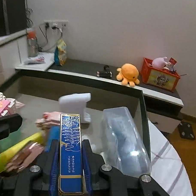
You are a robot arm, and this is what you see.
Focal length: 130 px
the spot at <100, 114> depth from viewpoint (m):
0.263
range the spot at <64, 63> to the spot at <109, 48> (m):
0.438
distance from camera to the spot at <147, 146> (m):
0.157
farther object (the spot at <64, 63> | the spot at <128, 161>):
spot at <64, 63>
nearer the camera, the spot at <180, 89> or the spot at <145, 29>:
spot at <145, 29>
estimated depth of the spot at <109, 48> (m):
1.160
